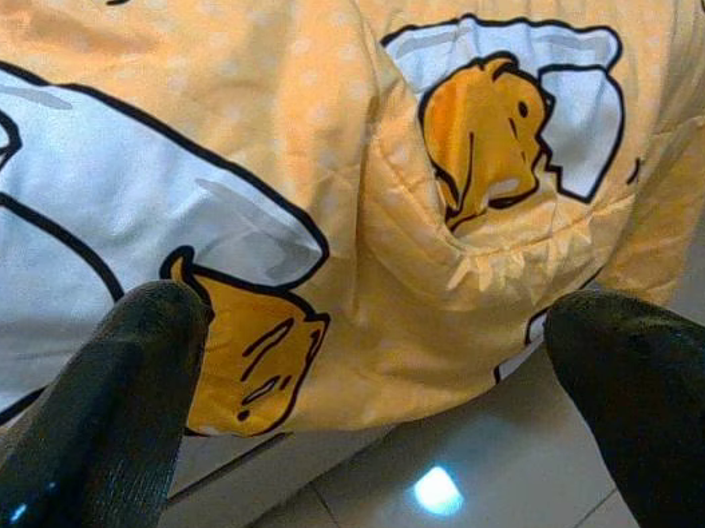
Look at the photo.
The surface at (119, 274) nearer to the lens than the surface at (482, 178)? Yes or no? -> yes
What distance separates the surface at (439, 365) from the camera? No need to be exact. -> approx. 461mm
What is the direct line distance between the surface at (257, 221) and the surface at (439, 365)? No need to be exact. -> approx. 236mm
